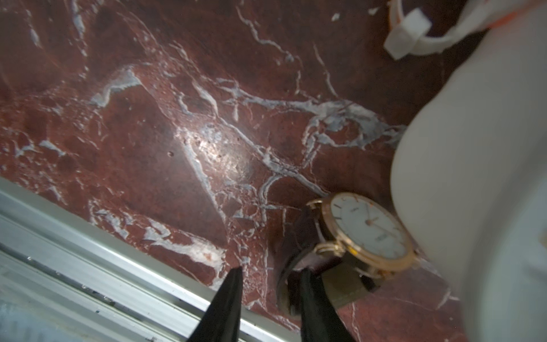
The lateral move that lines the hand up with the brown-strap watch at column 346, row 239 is 3cm right.
